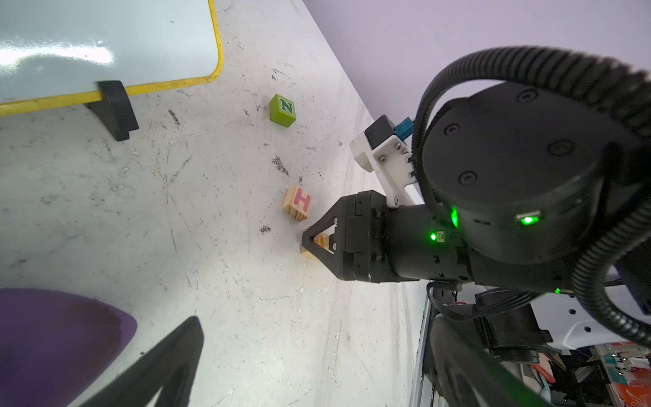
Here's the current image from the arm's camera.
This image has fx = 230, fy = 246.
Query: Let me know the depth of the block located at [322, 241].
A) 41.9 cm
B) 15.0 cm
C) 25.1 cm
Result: C
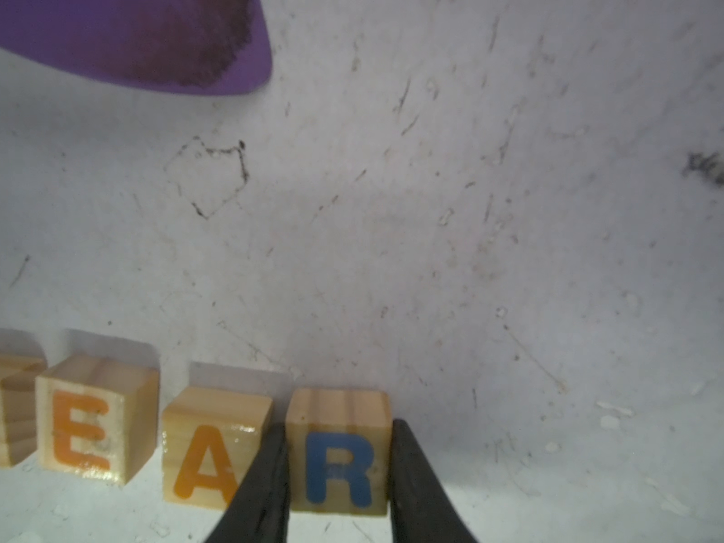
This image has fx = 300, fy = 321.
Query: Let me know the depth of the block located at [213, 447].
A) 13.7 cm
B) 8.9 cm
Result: B
